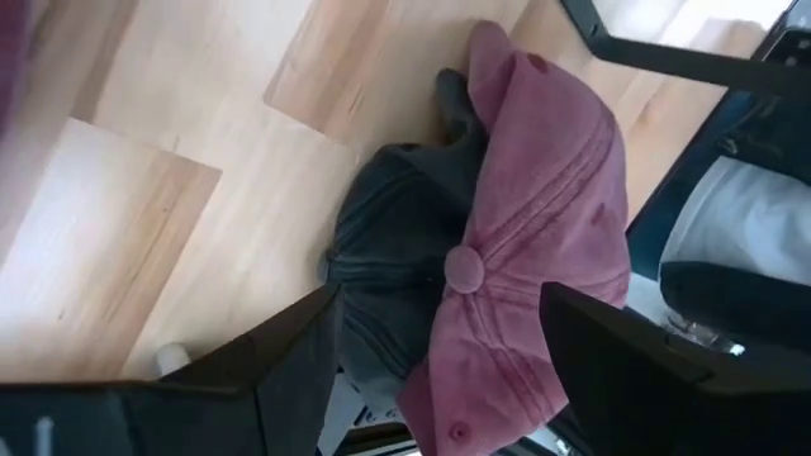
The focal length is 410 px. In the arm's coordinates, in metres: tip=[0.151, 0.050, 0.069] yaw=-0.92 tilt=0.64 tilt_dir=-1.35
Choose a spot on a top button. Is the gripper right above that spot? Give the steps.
Top button: pixel (463, 260)
Going straight down, the gripper lands at: (308, 173)
Offset right in the picture: about 0.027 m
Offset up in the picture: about -0.011 m
Picture right, in the arm's axes = (cos(yaw), sin(yaw)) = (cos(-0.92), sin(-0.92)) = (0.606, -0.796)
Picture up, in the arm's axes = (-sin(yaw), cos(yaw)) = (0.796, 0.606)
Move = offset right * picture right + offset up * picture up = 0.027 * (0.606, -0.796) + (-0.011) * (0.796, 0.606) = (0.008, -0.028) m
Target = tip + move = (0.151, 0.050) + (0.008, -0.028) = (0.159, 0.022) m
Length of the move = sqrt(0.008^2 + (-0.028)^2) = 0.029 m
Lined up (within 0.02 m)? 0.029 >= 0.02, so no
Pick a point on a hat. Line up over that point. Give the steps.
Hat: pixel (479, 397)
Going straight down, the gripper lands at: (308, 173)
Offset right in the picture: about 0.026 m
Offset up in the picture: about -0.073 m
Picture right, in the arm's axes = (cos(yaw), sin(yaw)) = (cos(-0.92), sin(-0.92)) = (0.606, -0.796)
Picture up, in the arm's axes = (-sin(yaw), cos(yaw)) = (0.796, 0.606)
Move = offset right * picture right + offset up * picture up = 0.026 * (0.606, -0.796) + (-0.073) * (0.796, 0.606) = (-0.042, -0.065) m
Target = tip + move = (0.151, 0.050) + (-0.042, -0.065) = (0.109, -0.015) m
Length of the move = sqrt((-0.042)^2 + (-0.065)^2) = 0.077 m
Already lined up (within 0.02 m)? 0.077 >= 0.02, so no
